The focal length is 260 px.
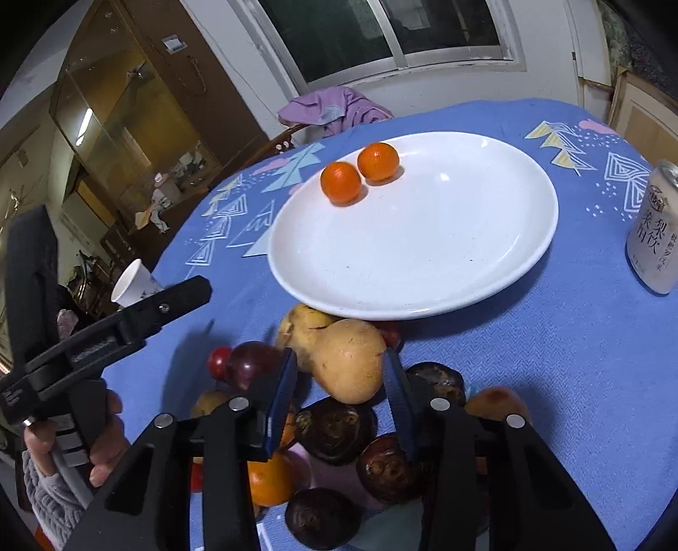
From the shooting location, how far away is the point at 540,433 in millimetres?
96

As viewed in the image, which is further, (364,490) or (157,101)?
(157,101)

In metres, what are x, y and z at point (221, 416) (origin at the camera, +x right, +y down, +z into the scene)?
(-0.036, 0.039, 0.066)

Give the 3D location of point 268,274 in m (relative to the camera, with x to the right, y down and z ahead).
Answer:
(-0.076, -0.015, 0.267)

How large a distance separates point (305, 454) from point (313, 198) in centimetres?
25.0

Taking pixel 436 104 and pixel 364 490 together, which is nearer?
pixel 364 490

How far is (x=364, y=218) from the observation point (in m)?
0.247

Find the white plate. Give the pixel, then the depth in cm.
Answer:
(423, 271), 18.4 cm

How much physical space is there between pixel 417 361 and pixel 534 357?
7.7 cm

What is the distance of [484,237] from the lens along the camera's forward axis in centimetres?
17.7

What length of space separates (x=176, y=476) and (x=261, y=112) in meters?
1.521

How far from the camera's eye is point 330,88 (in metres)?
0.786

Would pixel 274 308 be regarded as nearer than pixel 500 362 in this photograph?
No

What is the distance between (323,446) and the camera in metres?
0.125

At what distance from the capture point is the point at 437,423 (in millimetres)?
68

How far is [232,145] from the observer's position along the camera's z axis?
1.032 meters

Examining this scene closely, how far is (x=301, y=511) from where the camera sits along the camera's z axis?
10.3 centimetres

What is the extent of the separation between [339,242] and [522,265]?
160mm
